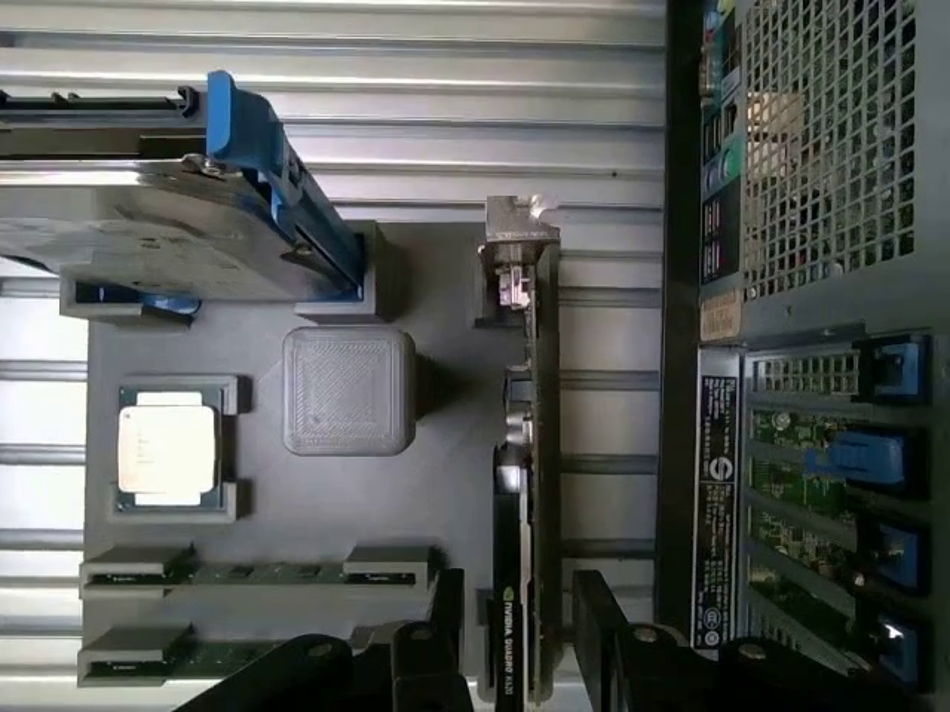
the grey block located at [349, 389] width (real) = 2.8 cm
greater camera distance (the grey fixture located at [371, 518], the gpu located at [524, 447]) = The grey fixture
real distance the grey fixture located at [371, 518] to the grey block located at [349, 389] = 15.2 cm
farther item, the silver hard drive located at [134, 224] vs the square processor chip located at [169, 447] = The square processor chip
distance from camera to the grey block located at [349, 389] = 12.7 cm
